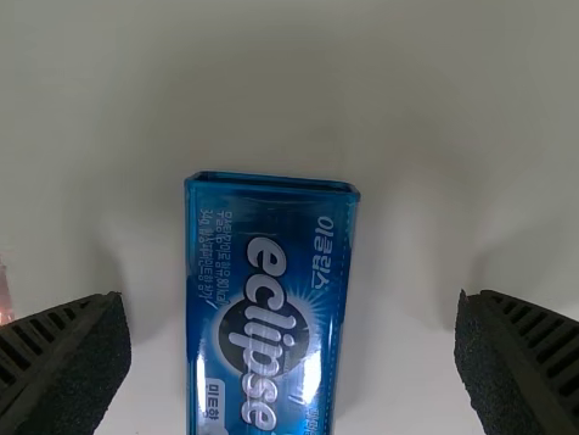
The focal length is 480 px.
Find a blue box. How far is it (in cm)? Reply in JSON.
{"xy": [268, 238], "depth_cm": 11.0}
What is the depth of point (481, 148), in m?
0.12
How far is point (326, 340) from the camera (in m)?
0.12
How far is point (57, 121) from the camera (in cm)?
11.8
